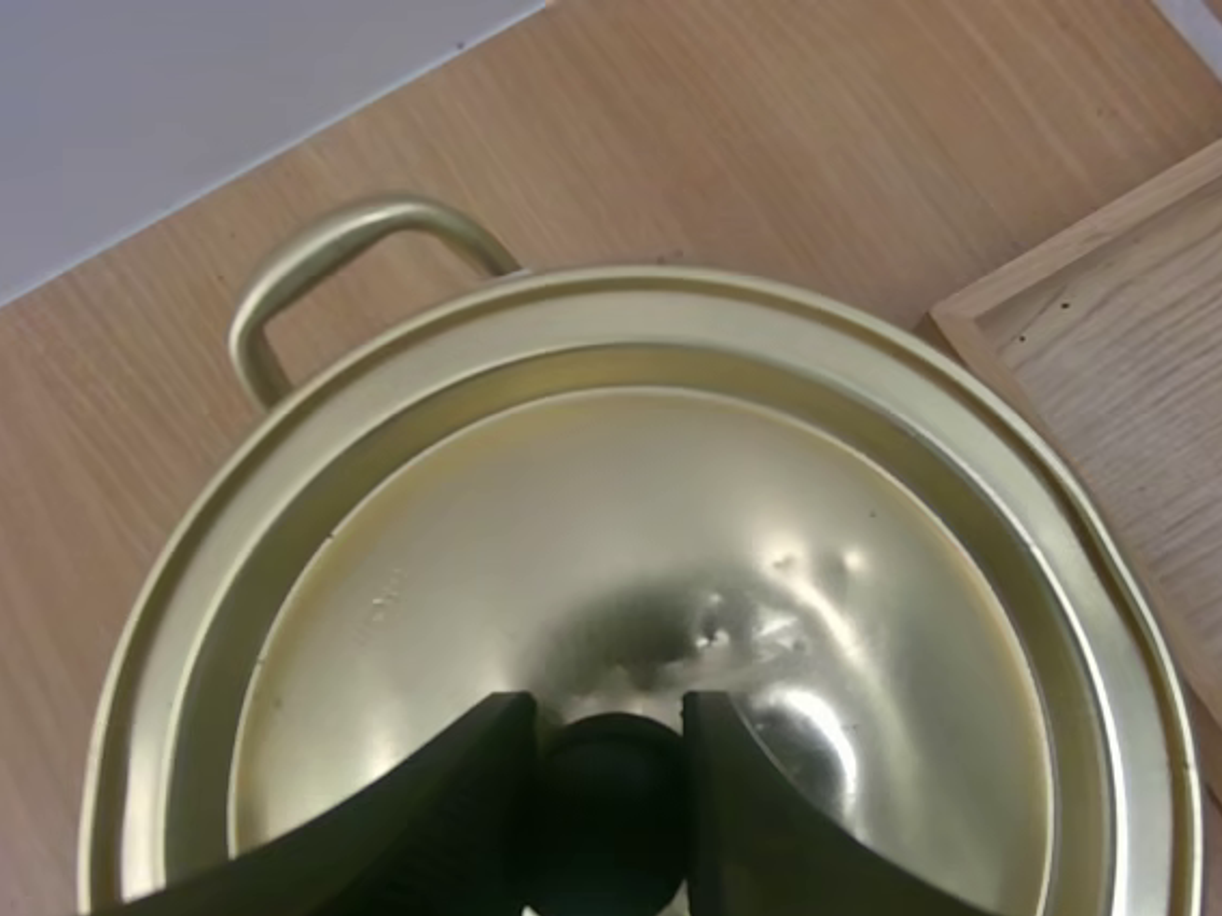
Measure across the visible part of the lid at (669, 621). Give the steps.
Real span ≈ 16.6 cm
Edges: (160, 561), (1176, 682)
Span in the image = √((1176 − 160)² + (682 − 561)²) = 1023 px
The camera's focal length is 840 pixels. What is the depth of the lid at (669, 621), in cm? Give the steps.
Distance from the camera = focal length × real span ÷ span in the image = 840 × 16.6 ÷ 1023 = 13.6 cm
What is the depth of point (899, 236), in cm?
23.6
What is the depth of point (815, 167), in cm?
24.1
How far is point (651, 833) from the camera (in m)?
0.111
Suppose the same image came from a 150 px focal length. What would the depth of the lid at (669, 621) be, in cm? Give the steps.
Distance from the camera = focal length × real span ÷ span in the image = 150 × 16.6 ÷ 1023 = 2.4 cm
